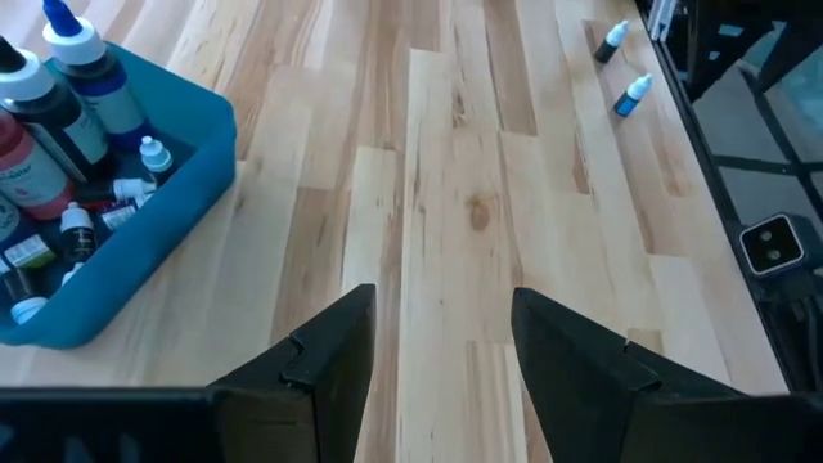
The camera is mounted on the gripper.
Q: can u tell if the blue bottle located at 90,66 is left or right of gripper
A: Left, I think.
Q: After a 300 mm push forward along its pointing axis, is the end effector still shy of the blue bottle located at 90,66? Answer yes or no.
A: No.
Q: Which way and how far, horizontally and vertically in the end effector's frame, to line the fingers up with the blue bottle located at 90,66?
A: Move the gripper 218 mm left and 68 mm up.
